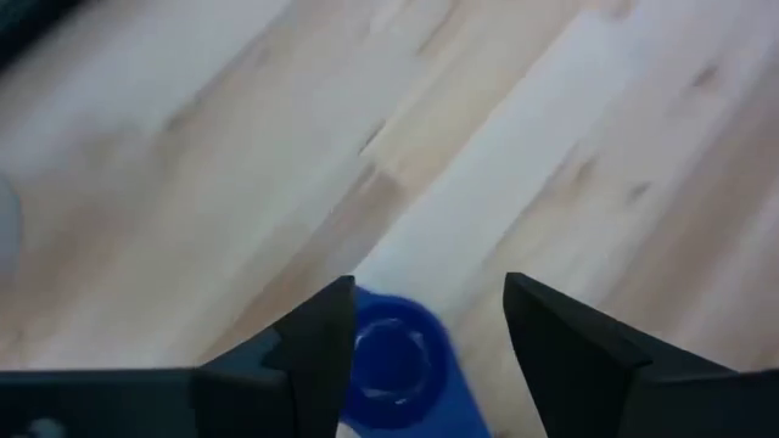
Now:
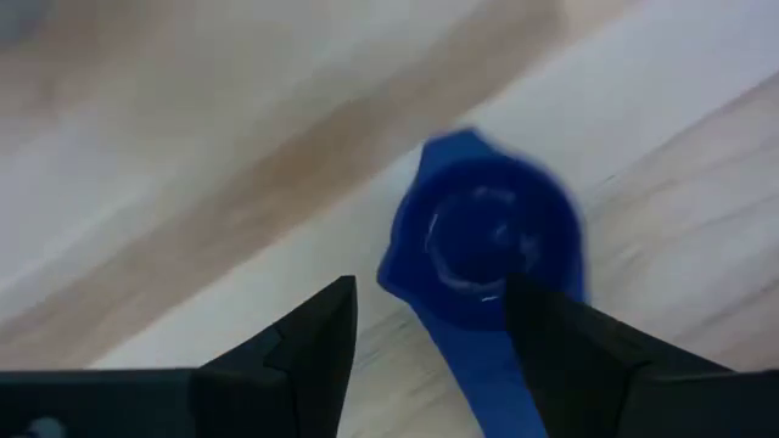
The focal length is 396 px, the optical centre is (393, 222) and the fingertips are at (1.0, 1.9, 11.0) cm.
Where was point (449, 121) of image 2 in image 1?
[350, 271]
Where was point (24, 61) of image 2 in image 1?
out of view
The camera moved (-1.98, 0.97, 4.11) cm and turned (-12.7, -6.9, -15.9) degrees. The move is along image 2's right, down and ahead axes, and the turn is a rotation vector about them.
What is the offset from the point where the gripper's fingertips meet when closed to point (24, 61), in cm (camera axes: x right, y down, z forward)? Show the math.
In image 1: out of view, so can't triangulate
Depth ≈ 16.4 cm
Right of the camera ≈ -15.4 cm
Down from the camera ≈ -6.8 cm
Offset = (right, down, depth) - fingertips = (-15.4, -6.8, 16.4) - (1.0, 1.9, 11.0) = (-16.4, -8.7, 5.4) cm
Between the fingers? no
